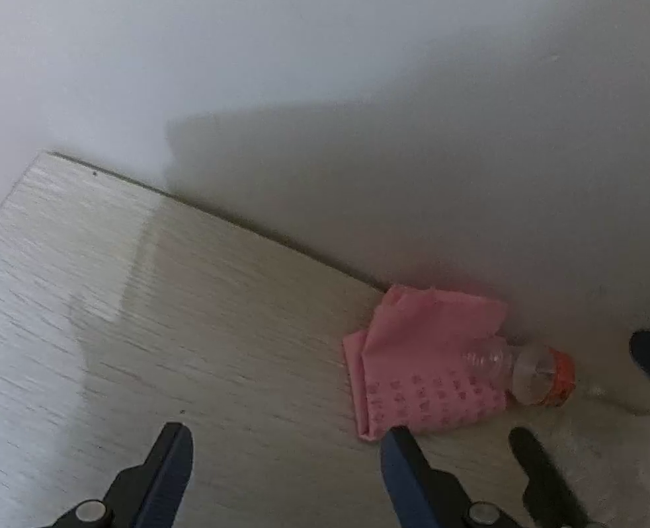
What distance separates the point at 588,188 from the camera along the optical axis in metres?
0.257

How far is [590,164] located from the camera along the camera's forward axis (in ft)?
0.798

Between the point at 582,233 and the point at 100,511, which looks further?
the point at 582,233

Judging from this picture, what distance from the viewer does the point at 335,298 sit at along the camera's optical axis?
0.348m

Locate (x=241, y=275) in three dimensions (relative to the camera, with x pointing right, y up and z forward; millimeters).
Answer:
(-67, -9, 322)

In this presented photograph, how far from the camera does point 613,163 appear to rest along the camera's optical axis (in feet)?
0.771

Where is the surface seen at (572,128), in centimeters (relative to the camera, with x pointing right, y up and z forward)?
(16.9, 9.8, 22.9)

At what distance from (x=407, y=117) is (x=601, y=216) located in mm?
173

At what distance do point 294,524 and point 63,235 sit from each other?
0.282 metres

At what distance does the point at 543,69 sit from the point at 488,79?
38 millimetres

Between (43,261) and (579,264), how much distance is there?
0.444 meters

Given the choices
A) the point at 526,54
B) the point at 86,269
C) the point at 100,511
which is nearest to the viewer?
the point at 100,511

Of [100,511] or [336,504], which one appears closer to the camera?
[100,511]

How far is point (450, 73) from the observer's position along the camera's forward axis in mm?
227

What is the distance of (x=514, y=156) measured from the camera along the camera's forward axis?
10.22 inches

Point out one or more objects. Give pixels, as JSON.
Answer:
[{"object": "cloth", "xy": [427, 370]}]

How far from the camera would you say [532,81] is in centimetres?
21.5

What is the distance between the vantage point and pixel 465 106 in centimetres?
24.2
